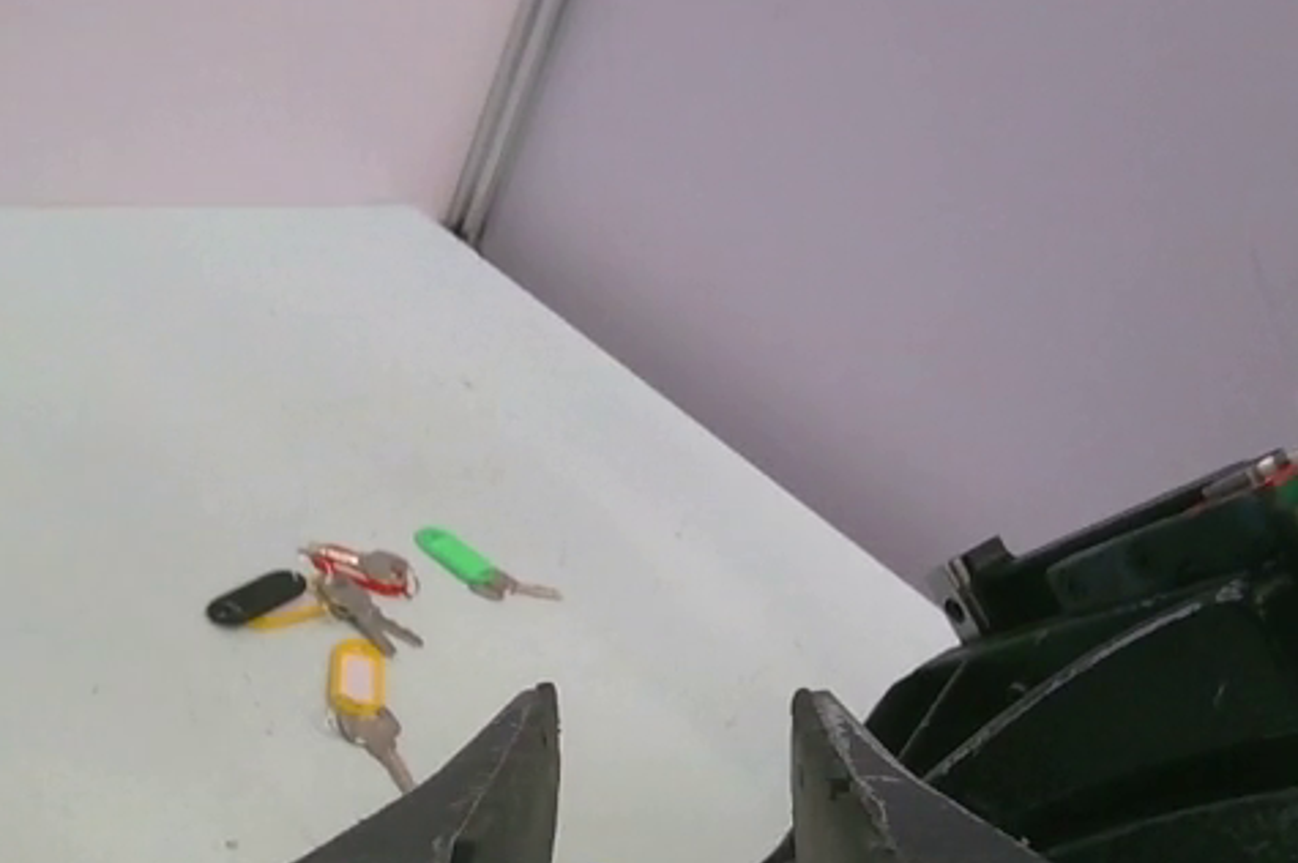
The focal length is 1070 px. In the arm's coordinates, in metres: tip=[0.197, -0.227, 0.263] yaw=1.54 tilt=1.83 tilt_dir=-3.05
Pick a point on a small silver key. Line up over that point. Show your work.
Small silver key: at (375, 736)
Going straight down, the gripper lands: below the image
Gap right in the image ≈ -0.029 m
Gap up in the image ≈ 0.228 m
Image right, in the arm's axes = (cos(yaw), sin(yaw)) = (cos(1.54), sin(1.54)) = (0.031, 1.000)
Image up, in the arm's axes = (-sin(yaw), cos(yaw)) = (-1.000, 0.031)
Move = gap right · image right + gap up · image up = -0.029 · (0.031, 1.000) + 0.228 · (-1.000, 0.031) = (-0.229, -0.022) m
Goal = tip + move = (0.197, -0.227) + (-0.229, -0.022) = (-0.032, -0.249) m
Length of the move = √((-0.229)² + (-0.022)²) = 0.230 m
Lined up before the move (within 0.02 m)? 0.230 ≥ 0.02, so no
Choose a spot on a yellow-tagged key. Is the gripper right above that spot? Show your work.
Yellow-tagged key: at (356, 662)
Going straight down, the gripper lands: below the image
Gap right in the image ≈ -0.047 m
Gap up in the image ≈ 0.267 m
Image right, in the arm's axes = (cos(yaw), sin(yaw)) = (cos(1.54), sin(1.54)) = (0.031, 1.000)
Image up, in the arm's axes = (-sin(yaw), cos(yaw)) = (-1.000, 0.031)
Move = gap right · image right + gap up · image up = -0.047 · (0.031, 1.000) + 0.267 · (-1.000, 0.031) = (-0.268, -0.039) m
Goal = tip + move = (0.197, -0.227) + (-0.268, -0.039) = (-0.071, -0.266) m
Length of the move = √((-0.268)² + (-0.039)²) = 0.271 m
Lined up (within 0.02 m)? 0.271 ≥ 0.02, so no
